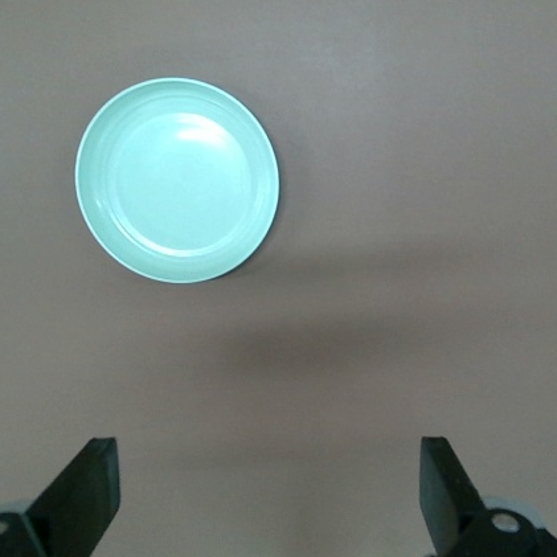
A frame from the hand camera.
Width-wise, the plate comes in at 19.8cm.
